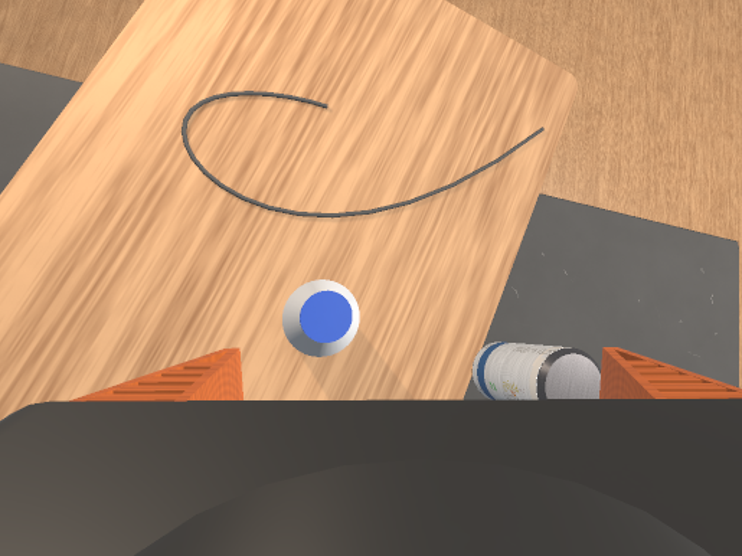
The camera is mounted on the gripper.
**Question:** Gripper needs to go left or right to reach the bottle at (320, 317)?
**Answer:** Should be left.

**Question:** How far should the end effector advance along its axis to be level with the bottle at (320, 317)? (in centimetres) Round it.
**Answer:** 15 cm along the approach axis.

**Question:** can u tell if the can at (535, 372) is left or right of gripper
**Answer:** Confirmed: right.

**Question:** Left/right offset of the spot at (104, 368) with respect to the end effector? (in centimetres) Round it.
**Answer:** From here, 25 cm left.

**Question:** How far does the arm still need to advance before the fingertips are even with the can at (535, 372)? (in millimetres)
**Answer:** 199 mm ahead.

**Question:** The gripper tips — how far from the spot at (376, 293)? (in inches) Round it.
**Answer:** My estimate: 13 in.

